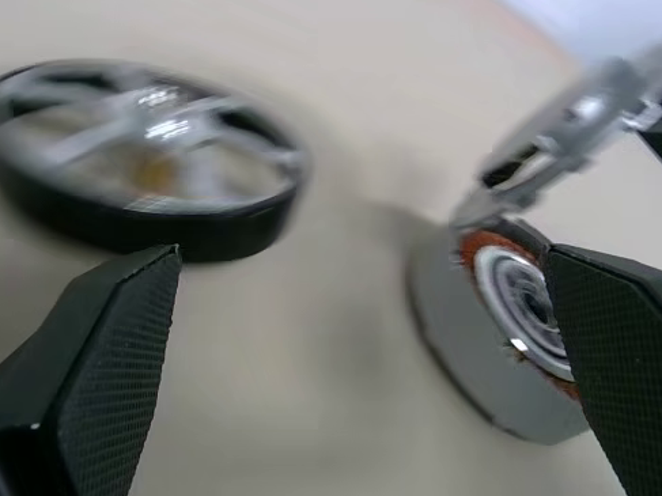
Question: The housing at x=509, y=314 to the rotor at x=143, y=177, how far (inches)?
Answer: They're about 4.9 inches apart.

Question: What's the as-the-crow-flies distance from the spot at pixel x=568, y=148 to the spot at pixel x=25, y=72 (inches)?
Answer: Close to 6.0 inches.

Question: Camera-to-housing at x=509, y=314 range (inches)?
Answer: Depth: 7.1 inches.

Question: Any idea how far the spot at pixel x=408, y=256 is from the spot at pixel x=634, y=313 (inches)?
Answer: Approximately 6.0 inches.

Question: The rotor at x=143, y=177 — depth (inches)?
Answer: The camera is 5.9 inches from the rotor at x=143, y=177.

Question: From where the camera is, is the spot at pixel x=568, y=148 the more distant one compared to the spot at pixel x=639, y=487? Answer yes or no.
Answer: yes

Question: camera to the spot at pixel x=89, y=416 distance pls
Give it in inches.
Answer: The spot at pixel x=89, y=416 sits about 2.4 inches away.

